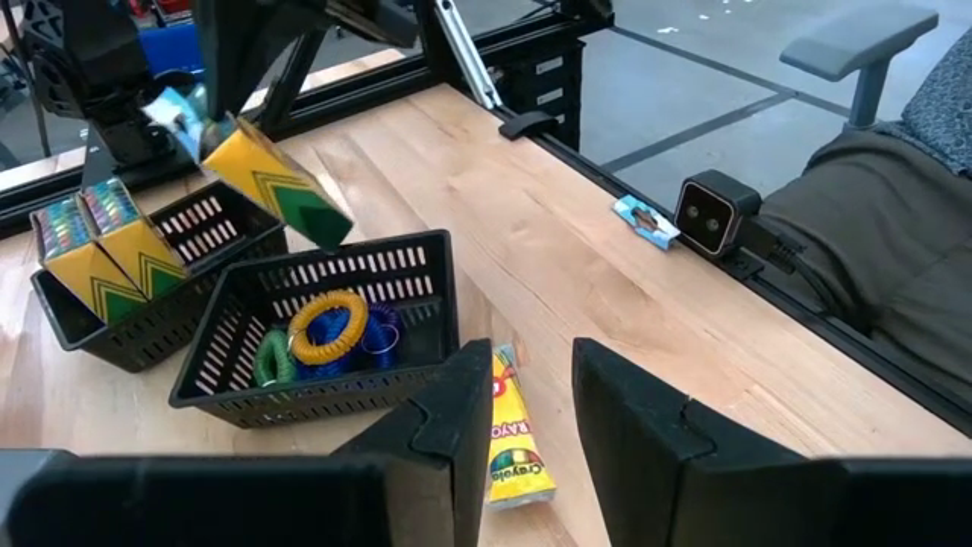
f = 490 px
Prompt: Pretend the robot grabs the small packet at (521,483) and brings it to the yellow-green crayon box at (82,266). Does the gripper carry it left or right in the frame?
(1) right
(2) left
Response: (2) left

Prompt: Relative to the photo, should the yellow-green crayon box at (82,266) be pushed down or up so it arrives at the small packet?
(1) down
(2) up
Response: (1) down

